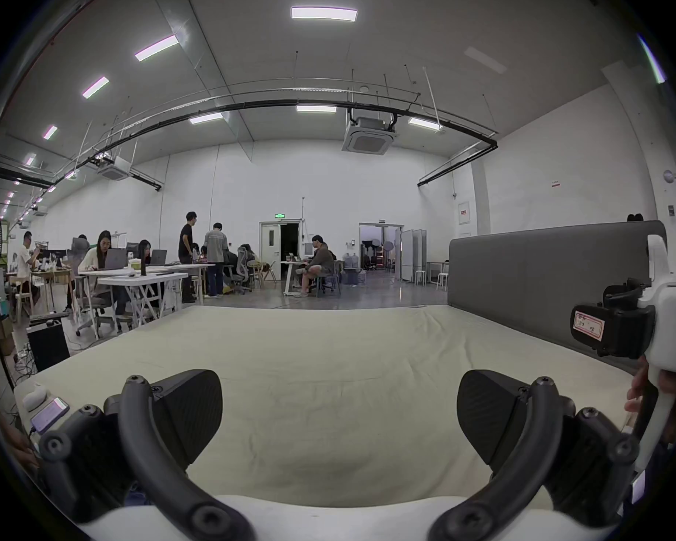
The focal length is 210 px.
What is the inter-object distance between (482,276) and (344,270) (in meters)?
5.519

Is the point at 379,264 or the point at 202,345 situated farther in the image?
the point at 379,264

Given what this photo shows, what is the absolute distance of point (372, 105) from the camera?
306.7 cm

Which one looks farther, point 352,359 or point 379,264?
point 379,264

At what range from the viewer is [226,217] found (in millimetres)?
6638

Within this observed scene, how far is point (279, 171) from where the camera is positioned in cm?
679.2

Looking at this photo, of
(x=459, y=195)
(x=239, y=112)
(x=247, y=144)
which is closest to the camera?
(x=239, y=112)

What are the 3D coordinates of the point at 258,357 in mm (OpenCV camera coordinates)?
(-282, 313, 674)

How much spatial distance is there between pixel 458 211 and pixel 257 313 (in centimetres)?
872.1

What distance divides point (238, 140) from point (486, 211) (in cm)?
905.4

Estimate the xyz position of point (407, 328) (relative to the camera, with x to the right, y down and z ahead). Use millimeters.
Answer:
(355, 297, 1003)

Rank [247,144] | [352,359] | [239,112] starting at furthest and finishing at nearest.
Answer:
[247,144], [239,112], [352,359]

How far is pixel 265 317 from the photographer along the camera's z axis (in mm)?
1192

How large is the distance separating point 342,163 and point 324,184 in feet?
3.569

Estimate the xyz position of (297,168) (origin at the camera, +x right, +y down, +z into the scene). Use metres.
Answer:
(-1.454, -3.684, 6.872)

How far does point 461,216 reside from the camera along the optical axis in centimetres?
734.4

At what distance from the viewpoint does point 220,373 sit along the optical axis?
536 mm

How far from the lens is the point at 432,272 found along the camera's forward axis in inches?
278.60

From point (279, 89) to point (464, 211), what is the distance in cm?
753.2

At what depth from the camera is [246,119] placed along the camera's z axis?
5.206 metres

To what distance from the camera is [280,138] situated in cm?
659.3

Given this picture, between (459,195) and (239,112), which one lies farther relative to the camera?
(459,195)

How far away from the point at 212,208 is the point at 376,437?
8.158 meters
